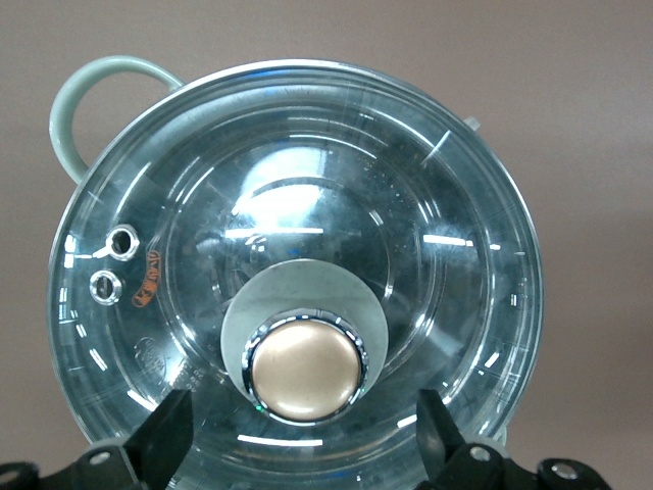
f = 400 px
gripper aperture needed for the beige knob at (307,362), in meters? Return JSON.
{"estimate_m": 0.038}
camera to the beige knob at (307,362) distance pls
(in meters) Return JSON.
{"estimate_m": 0.139}
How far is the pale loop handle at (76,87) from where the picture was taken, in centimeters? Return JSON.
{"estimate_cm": 18.3}
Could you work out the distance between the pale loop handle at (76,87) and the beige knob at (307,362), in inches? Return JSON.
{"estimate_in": 6.5}
